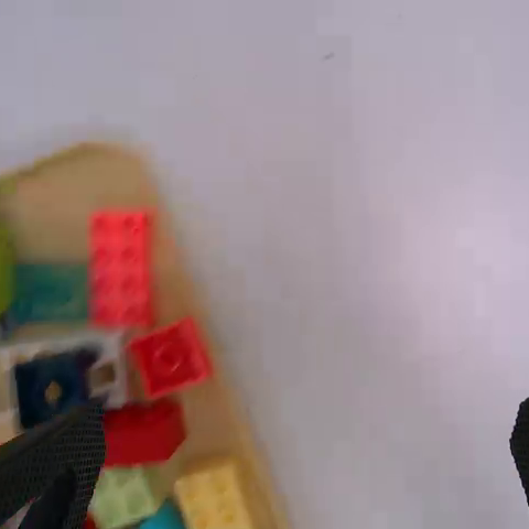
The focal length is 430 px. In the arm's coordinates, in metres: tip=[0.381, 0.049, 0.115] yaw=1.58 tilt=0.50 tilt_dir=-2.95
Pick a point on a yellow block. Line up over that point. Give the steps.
Yellow block: pixel (213, 498)
Spot straight below the gripper: (335, 340)
Gap right in the picture ≈ -0.064 m
Gap up in the picture ≈ -0.079 m
Picture right, in the arm's axes = (cos(yaw), sin(yaw)) = (cos(1.58), sin(1.58)) = (-0.009, 1.000)
Picture up, in the arm's axes = (-sin(yaw), cos(yaw)) = (-1.000, -0.009)
Move = gap right · picture right + gap up · picture up = -0.064 · (-0.009, 1.000) + (-0.079) · (-1.000, -0.009) = (0.080, -0.063) m
New position = tip + move = (0.381, 0.049) + (0.080, -0.063) = (0.461, -0.014) m
Length of the move = √(0.080² + (-0.063)²) = 0.102 m
Lined up before moving (within 0.02 m)? 0.102 ≥ 0.02, so no
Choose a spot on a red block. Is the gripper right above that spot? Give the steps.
Red block: pixel (121, 267)
Spot straight below the gripper: (335, 340)
Gap right in the picture ≈ -0.113 m
Gap up in the picture ≈ 0.041 m
Picture right, in the arm's axes = (cos(yaw), sin(yaw)) = (cos(1.58), sin(1.58)) = (-0.009, 1.000)
Picture up, in the arm's axes = (-sin(yaw), cos(yaw)) = (-1.000, -0.009)
Move = gap right · picture right + gap up · picture up = -0.113 · (-0.009, 1.000) + 0.041 · (-1.000, -0.009) = (-0.040, -0.113) m
New position = tip + move = (0.381, 0.049) + (-0.040, -0.113) = (0.341, -0.064) m
Length of the move = √((-0.040)² + (-0.113)²) = 0.120 m
Lined up (within 0.02 m)? 0.120 ≥ 0.02, so no
